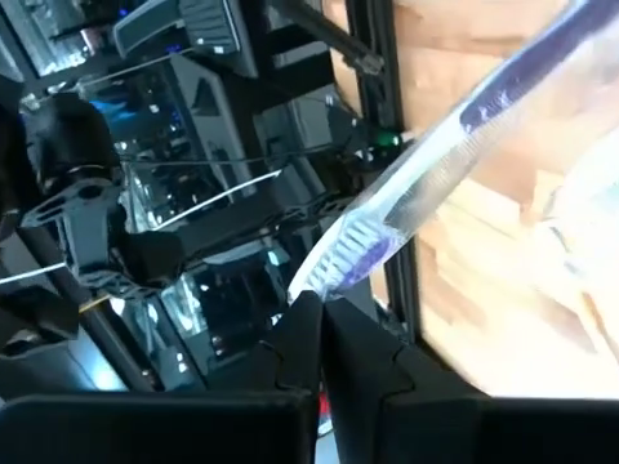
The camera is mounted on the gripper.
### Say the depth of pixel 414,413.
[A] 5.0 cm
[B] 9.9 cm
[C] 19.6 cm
[A]

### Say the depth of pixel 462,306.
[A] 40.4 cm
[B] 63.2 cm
[B]

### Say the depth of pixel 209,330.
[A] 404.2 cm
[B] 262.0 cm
[A]

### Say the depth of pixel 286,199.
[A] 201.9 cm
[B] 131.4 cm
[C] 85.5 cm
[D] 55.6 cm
[D]

